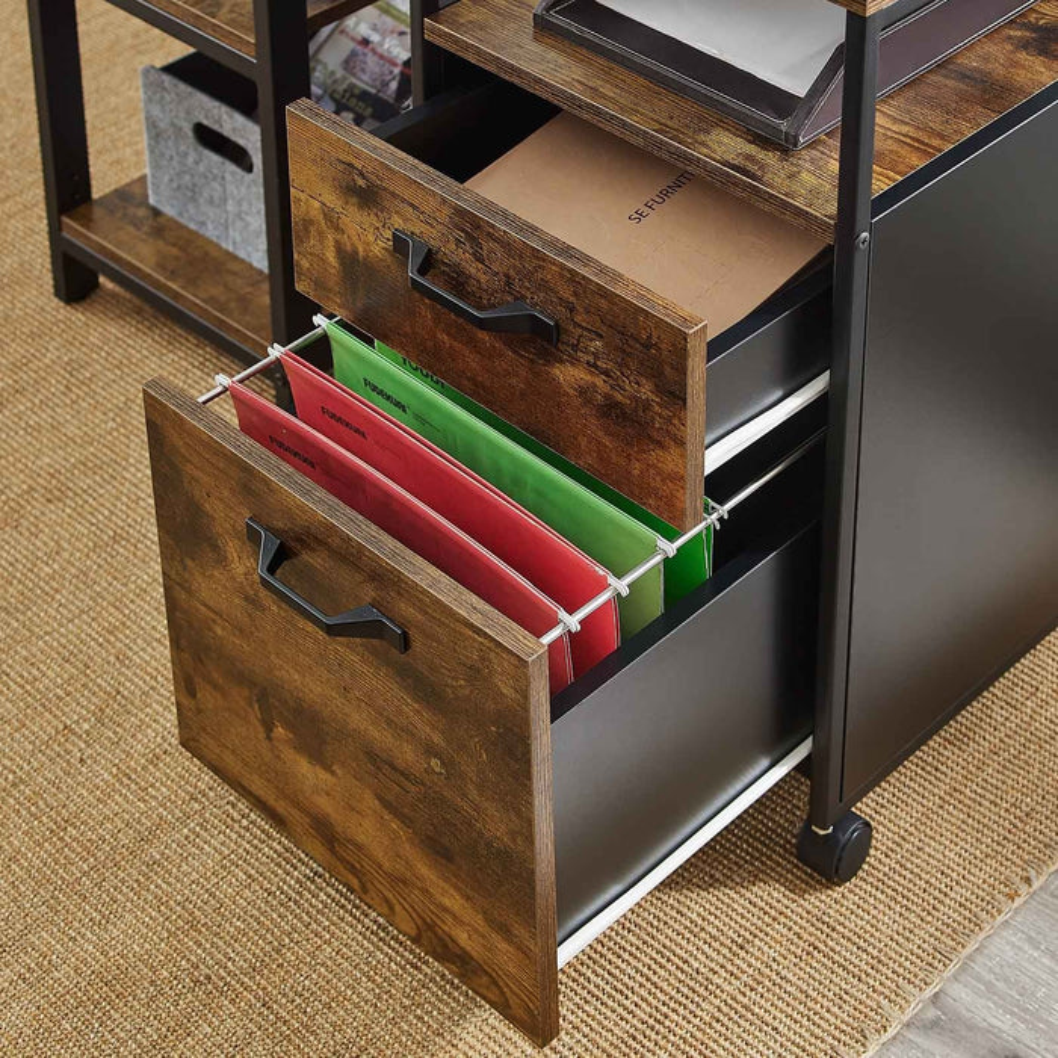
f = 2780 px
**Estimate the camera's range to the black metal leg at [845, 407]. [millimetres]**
1734

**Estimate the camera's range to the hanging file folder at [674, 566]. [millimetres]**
1813

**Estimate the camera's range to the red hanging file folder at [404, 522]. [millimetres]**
1720

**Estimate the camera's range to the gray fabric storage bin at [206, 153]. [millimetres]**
2450

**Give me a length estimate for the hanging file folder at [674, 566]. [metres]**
0.295

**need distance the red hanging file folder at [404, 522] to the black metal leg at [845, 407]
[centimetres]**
28.5

